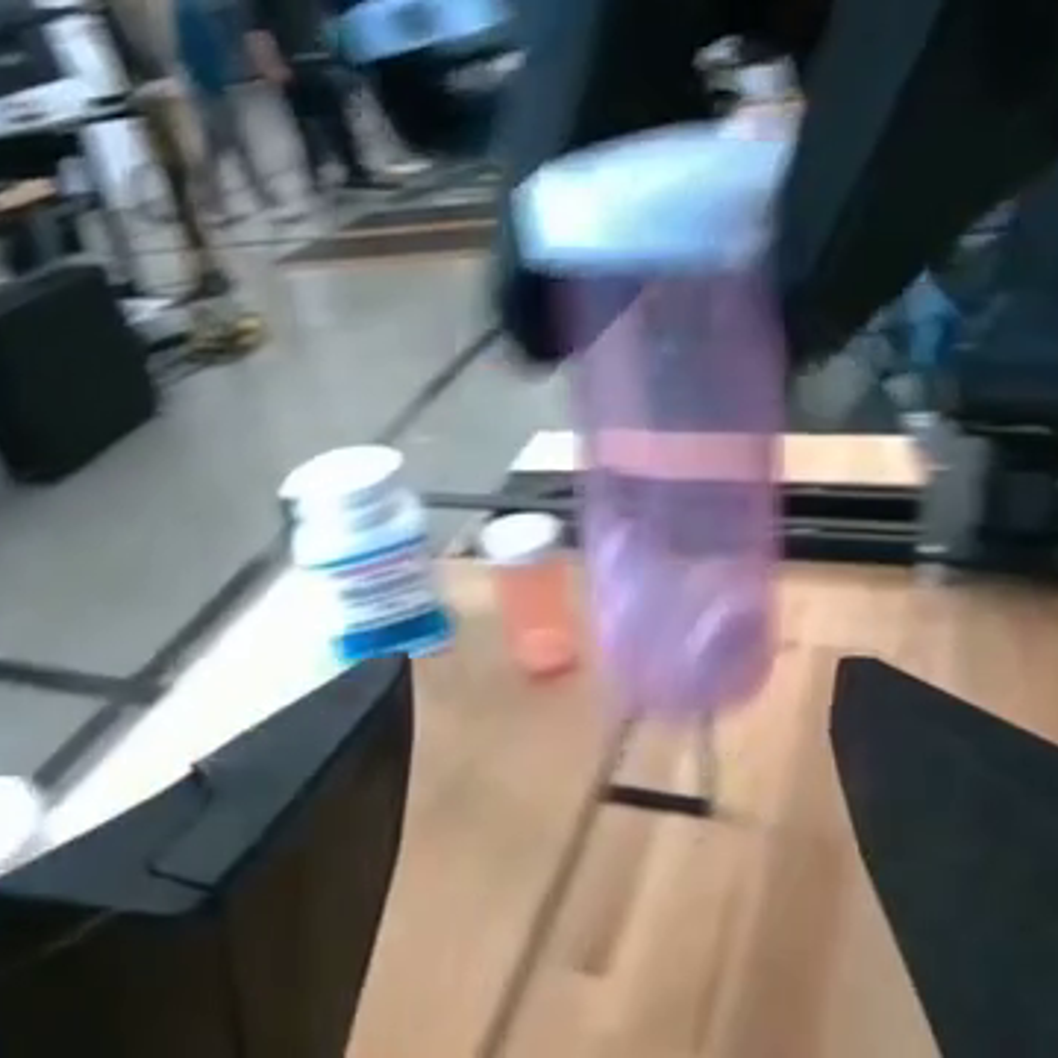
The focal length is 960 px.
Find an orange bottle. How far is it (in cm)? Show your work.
Pixel: (521, 542)
Opposite edges: (515, 516), (551, 674)
Apparent size = sqrt((551 - 515)^2 + (674 - 516)^2) = 162 px
True size: about 6.5 cm
Depth = focal length * true size / apparent size = 960 * 6.5 / 162 = 38.5 cm
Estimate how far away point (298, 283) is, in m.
4.760
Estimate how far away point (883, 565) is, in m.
0.643
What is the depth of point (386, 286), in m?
4.513
